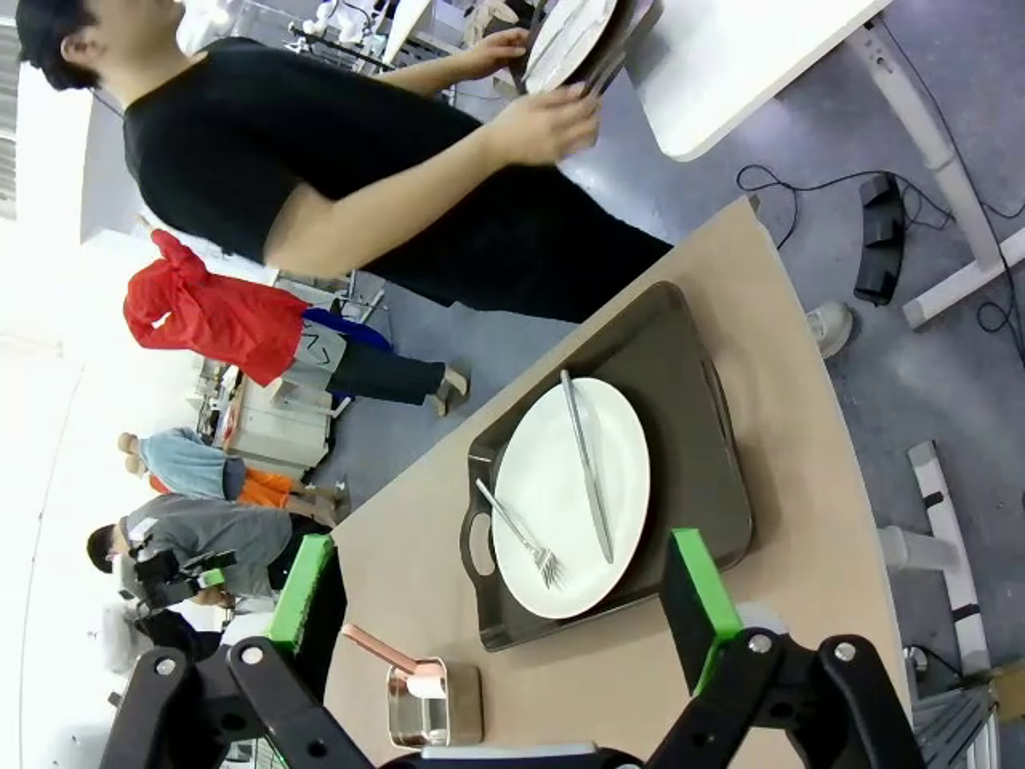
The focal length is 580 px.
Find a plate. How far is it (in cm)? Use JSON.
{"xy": [538, 487], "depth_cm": 66.3}
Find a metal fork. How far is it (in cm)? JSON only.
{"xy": [546, 561], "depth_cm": 61.6}
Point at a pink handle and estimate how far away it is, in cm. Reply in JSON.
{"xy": [389, 656], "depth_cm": 70.8}
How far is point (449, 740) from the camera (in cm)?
61.4
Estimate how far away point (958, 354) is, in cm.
100.1
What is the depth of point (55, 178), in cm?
336.9
